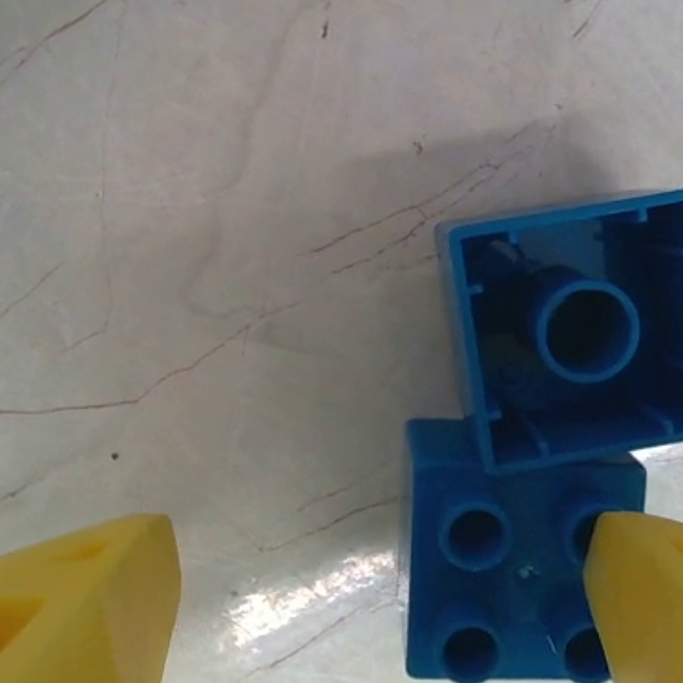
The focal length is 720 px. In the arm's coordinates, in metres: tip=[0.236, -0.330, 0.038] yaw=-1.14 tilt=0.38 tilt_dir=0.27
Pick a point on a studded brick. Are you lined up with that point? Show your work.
Studded brick: pixel (510, 579)
Where the gripper would land: (376, 490)
Offset right in the picture ≈ 0.018 m
Offset up in the picture ≈ -0.006 m
Picture right, in the arm's axes = (cos(yaw), sin(yaw)) = (cos(-1.14), sin(-1.14)) = (0.418, -0.909)
Picture up, in the arm's axes = (-sin(yaw), cos(yaw)) = (0.909, 0.418)
Move = offset right · picture right + offset up · picture up = 0.018 · (0.418, -0.909) + (-0.006) · (0.909, 0.418) = (0.002, -0.019) m
Goal = tip + move = (0.236, -0.330) + (0.002, -0.019) = (0.238, -0.349) m
Distance to move = √(0.002² + (-0.019)²) = 0.019 m
Lined up (within 0.02 m)? 0.019 < 0.02, so yes
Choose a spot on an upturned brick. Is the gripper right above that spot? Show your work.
Upturned brick: pixel (585, 318)
Where the gripper would land: (376, 490)
Offset right in the picture ≈ 0.028 m
Offset up in the picture ≈ 0.030 m
Picture right, in the arm's axes = (cos(yaw), sin(yaw)) = (cos(-1.14), sin(-1.14)) = (0.418, -0.909)
Picture up, in the arm's axes = (-sin(yaw), cos(yaw)) = (0.909, 0.418)
Move = offset right · picture right + offset up · picture up = 0.028 · (0.418, -0.909) + 0.030 · (0.909, 0.418) = (0.039, -0.013) m
Goal = tip + move = (0.236, -0.330) + (0.039, -0.013) = (0.275, -0.343) m
Distance to move = √(0.039² + (-0.013)²) = 0.041 m
Lined up (within 0.02 m)? 0.041 ≥ 0.02, so no
